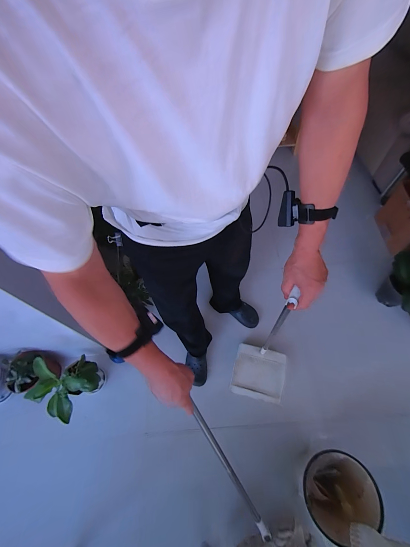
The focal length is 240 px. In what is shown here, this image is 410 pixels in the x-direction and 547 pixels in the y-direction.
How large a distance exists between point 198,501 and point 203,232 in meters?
1.180

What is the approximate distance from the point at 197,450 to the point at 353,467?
0.663 meters

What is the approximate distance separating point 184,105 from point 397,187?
1.739 meters

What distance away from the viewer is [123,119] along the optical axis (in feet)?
0.629

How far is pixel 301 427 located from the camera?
3.565ft

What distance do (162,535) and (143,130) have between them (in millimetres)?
1383

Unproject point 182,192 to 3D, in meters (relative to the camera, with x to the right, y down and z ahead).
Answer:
(-0.028, -0.101, 0.297)

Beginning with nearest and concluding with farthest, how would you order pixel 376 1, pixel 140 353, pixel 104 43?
pixel 104 43 → pixel 376 1 → pixel 140 353

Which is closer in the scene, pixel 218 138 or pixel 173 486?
pixel 218 138

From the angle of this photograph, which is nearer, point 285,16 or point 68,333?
point 285,16

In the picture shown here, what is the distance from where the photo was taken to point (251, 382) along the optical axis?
1144 mm

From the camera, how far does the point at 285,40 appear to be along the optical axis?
200 mm

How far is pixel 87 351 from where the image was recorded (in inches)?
47.97

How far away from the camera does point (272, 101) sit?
25.1cm

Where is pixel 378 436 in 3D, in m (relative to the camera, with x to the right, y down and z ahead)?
(0.761, 0.713, 1.040)

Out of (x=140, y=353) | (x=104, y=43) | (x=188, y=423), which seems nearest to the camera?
(x=104, y=43)

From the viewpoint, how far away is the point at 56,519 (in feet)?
3.845

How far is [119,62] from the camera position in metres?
0.159

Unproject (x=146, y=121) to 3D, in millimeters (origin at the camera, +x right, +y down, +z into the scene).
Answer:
(-49, -129, 201)

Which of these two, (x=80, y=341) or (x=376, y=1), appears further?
(x=80, y=341)

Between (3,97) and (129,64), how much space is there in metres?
0.081

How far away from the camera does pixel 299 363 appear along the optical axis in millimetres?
1246

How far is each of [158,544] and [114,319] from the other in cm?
111.6
